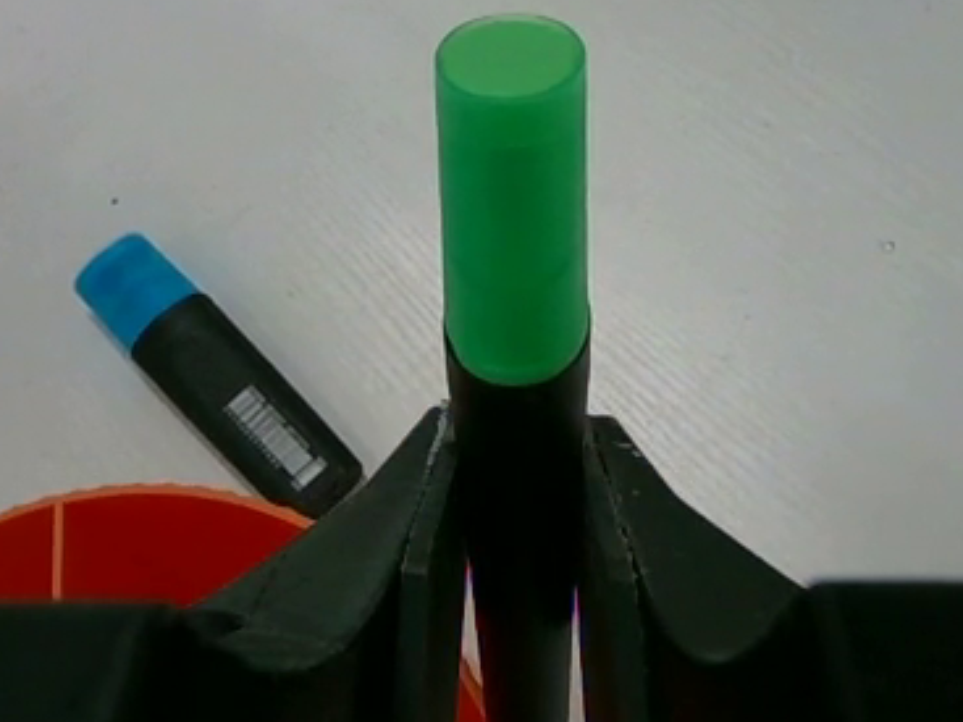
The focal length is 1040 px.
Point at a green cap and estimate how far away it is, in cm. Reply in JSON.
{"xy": [512, 69], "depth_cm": 9.3}
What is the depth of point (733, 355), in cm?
28.2
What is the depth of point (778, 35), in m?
0.331
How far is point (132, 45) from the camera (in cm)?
36.3
